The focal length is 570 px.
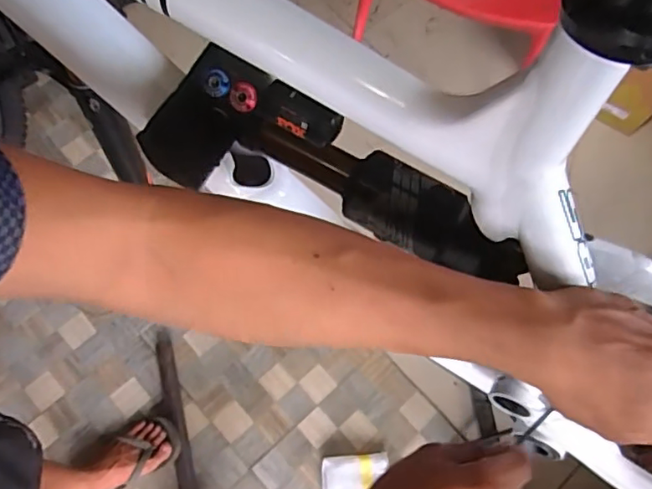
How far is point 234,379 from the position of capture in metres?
1.278

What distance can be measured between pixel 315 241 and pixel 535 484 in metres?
1.179

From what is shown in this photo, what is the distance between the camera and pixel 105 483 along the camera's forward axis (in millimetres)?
1132

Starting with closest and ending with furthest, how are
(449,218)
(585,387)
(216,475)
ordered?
(585,387) → (449,218) → (216,475)

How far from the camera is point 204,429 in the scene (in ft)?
4.069

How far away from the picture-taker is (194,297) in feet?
0.988

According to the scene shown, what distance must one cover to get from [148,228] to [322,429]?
42.59 inches

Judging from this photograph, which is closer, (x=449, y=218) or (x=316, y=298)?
(x=316, y=298)

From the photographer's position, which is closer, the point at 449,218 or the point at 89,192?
the point at 89,192

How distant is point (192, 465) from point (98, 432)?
0.224 metres

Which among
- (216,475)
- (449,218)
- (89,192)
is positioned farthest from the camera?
(216,475)

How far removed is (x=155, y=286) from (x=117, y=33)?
10.32 inches

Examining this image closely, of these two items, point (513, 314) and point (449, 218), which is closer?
point (513, 314)

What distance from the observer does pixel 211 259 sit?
295 mm

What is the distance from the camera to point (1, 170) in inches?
9.82

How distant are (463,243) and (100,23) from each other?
33.3cm

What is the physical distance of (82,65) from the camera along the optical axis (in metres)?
0.443

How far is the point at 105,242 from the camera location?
0.275 metres

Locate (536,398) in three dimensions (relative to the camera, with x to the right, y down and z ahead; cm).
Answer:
(17.4, 12.7, 46.6)

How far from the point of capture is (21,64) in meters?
0.662

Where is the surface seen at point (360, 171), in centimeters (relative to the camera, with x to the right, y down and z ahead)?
(2.5, -5.3, 41.1)

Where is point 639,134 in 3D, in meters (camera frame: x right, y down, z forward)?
(0.871, -0.305, 1.569)

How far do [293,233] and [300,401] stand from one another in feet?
3.417
